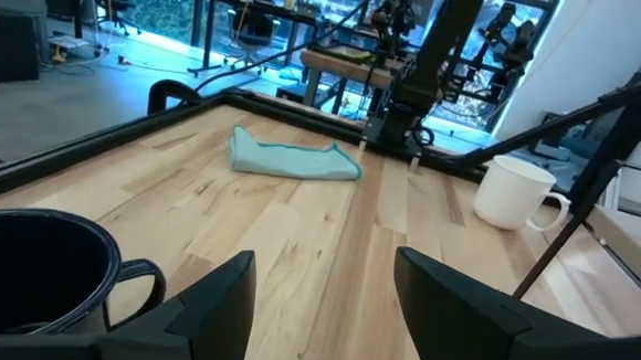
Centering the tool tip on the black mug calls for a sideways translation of 166 mm to the left.
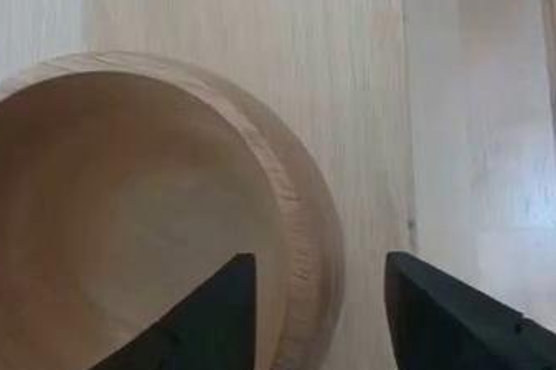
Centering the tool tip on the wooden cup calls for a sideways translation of 51 mm to the left.
